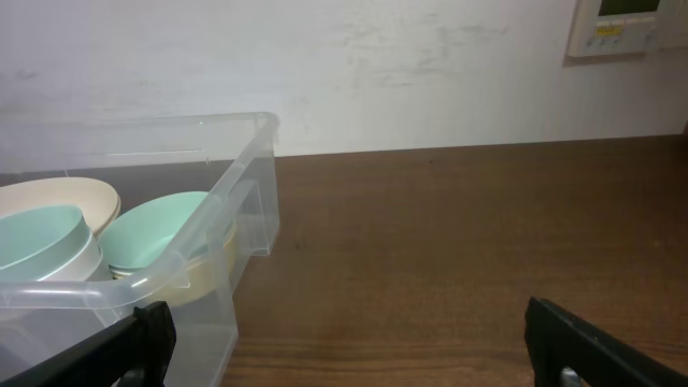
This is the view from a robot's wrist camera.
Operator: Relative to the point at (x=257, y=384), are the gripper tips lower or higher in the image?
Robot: higher
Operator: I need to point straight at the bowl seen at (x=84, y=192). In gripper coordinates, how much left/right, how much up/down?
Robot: left: 302 millimetres; down: 98 millimetres
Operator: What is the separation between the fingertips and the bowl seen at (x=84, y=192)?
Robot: 432 millimetres
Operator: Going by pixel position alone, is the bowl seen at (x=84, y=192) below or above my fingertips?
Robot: above
